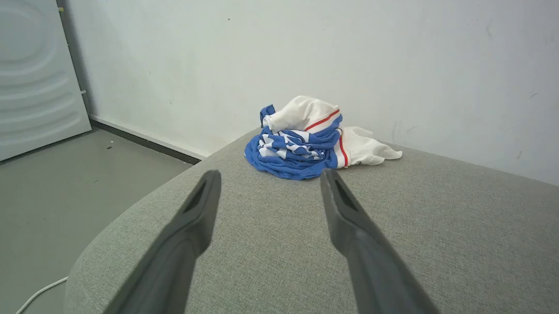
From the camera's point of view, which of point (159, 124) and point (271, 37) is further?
point (159, 124)

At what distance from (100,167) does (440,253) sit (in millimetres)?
1235

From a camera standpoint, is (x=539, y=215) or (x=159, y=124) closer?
(x=539, y=215)

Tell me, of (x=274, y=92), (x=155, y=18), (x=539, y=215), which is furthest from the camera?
(x=155, y=18)

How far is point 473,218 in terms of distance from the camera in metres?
0.306

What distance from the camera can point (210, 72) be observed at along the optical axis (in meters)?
0.845

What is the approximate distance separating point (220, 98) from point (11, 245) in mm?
739

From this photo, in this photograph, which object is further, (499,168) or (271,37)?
(271,37)

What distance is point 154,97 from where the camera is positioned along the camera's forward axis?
103.5cm

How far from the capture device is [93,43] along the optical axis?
1.067 meters

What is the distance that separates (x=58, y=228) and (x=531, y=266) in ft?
3.536

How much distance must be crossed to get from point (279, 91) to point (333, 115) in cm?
37.3

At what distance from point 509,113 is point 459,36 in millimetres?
192

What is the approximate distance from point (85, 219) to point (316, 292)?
0.879m

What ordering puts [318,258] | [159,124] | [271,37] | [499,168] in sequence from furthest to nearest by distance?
[159,124] → [271,37] → [499,168] → [318,258]

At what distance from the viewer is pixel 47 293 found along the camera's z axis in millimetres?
600

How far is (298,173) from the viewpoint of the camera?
1.197 ft

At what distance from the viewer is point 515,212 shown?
1.043 ft

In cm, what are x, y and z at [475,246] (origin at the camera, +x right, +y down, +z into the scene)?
(20.5, 9.4, 26.9)

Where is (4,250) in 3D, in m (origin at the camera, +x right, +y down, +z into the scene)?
(-0.766, 0.264, 0.693)

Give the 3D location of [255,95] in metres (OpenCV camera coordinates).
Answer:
(-0.077, -0.193, 0.803)

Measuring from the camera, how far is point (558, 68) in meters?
0.445

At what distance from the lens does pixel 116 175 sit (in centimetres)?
104.3
